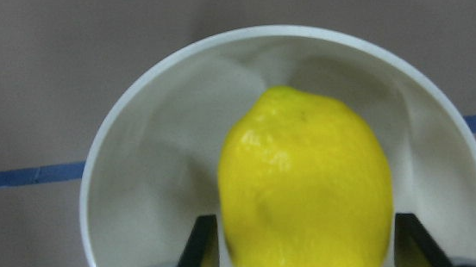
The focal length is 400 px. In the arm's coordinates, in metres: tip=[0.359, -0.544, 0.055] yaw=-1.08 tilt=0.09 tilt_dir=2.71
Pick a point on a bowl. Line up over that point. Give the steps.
Bowl: at (149, 173)
Spot straight below the gripper: (305, 234)
Offset right in the image ≈ -0.070 m
Offset up in the image ≈ 0.017 m
Image right, in the arm's axes = (cos(yaw), sin(yaw)) = (cos(-1.08), sin(-1.08)) = (0.471, -0.882)
Image up, in the arm's axes = (-sin(yaw), cos(yaw)) = (0.882, 0.471)
Move = offset right × image right + offset up × image up = -0.070 × (0.471, -0.882) + 0.017 × (0.882, 0.471) = (-0.018, 0.070) m
New position = tip + move = (0.359, -0.544) + (-0.018, 0.070) = (0.341, -0.474) m
Length of the move = √((-0.018)² + 0.070²) = 0.072 m
Lined up before moving (within 0.02 m)? 0.072 ≥ 0.02, so no
